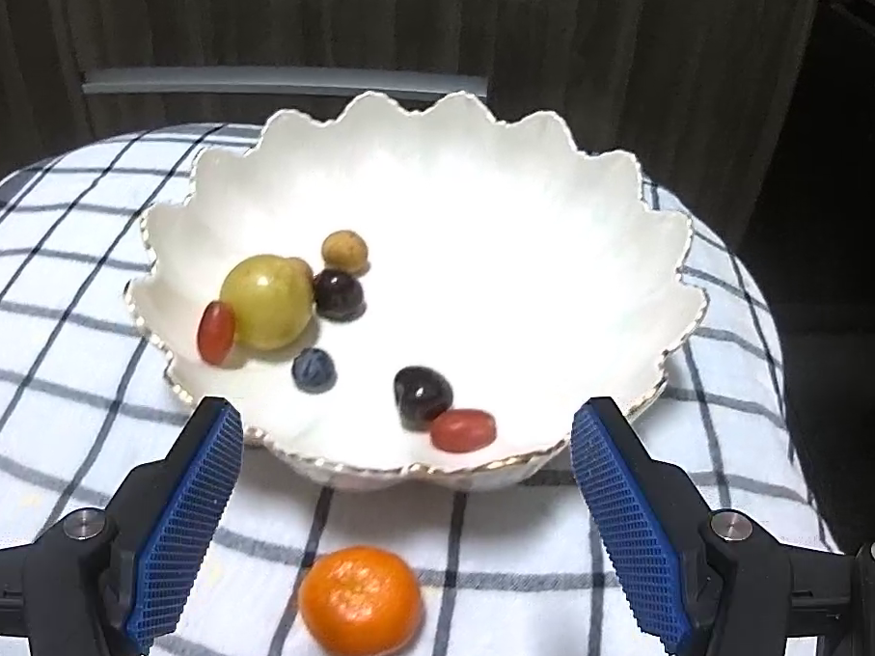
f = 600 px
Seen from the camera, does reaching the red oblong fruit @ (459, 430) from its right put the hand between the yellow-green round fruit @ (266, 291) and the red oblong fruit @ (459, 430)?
no
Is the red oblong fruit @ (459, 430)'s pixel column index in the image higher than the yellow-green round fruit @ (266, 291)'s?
yes
